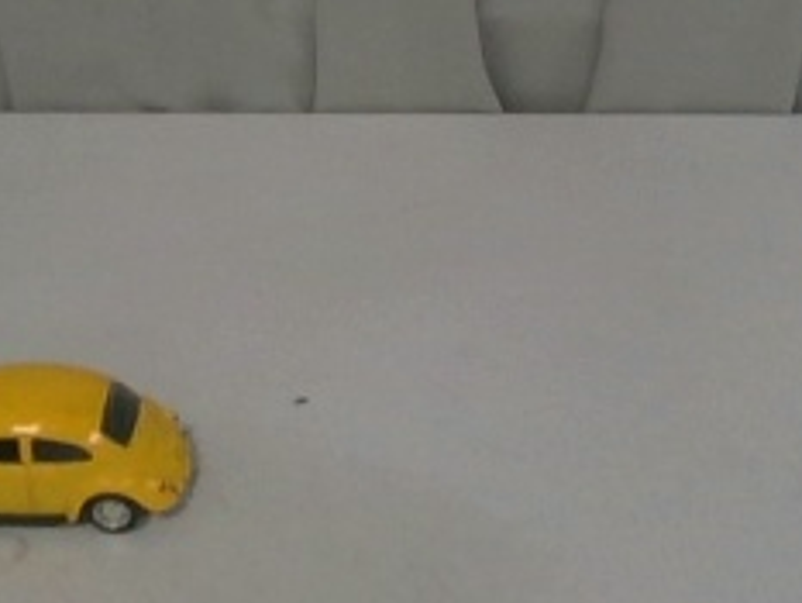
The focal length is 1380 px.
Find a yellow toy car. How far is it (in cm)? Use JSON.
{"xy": [46, 442], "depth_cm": 38.4}
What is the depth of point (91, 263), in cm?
56.0
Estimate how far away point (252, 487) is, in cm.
44.7
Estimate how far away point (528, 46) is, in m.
0.56
